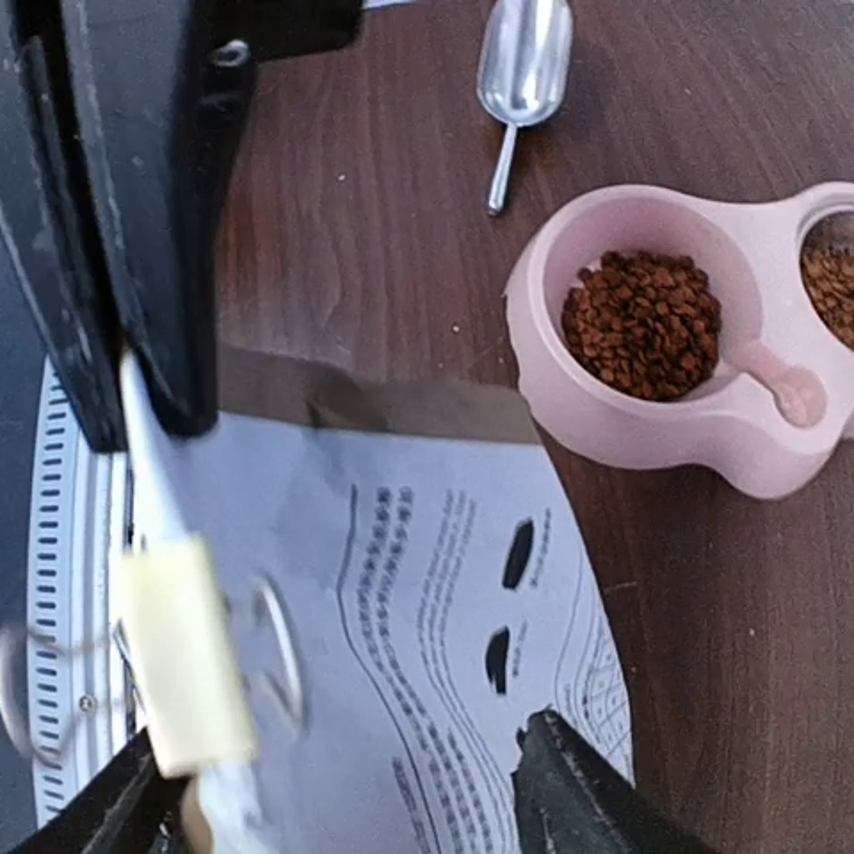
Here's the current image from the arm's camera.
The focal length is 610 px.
1. How far forward, along the gripper's axis, is the pink double bowl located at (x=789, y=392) from the tips of the jaws?
(1) 36.3 cm
(2) 17.4 cm
(3) 8.3 cm
(2)
2. Please report the left/right offset of the pink double bowl from the gripper.
(1) right: 22.3 cm
(2) left: 22.3 cm
(1)
